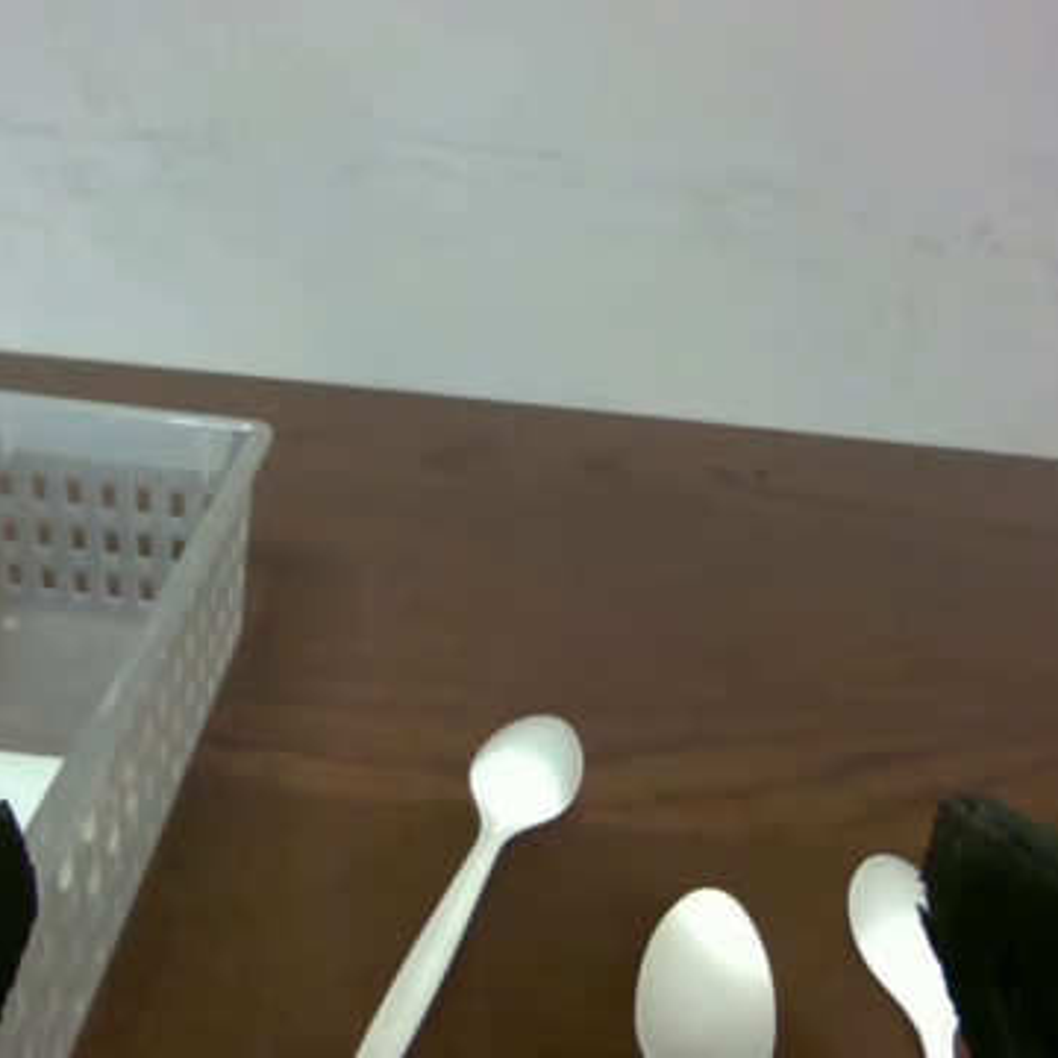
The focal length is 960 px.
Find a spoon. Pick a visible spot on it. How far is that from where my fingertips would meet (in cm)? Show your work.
Where the fingertips would meet: at (456, 874), depth ≈ 9.5 cm
Spoon: at (706, 985), depth ≈ 26.7 cm
Ahead = object depth - fingertip depth = 26.7 - 9.5 = 17.2 cm
Right of the fingertips ≈ 7.0 cm
Down from the fingertips ≈ 9.5 cm
Total distance = √(ahead² + right² + down²) = √(17.2² + 7.0² + 9.5²) = 20.9 cm
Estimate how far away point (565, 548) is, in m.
0.478
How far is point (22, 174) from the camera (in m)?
0.552
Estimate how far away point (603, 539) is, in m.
0.488
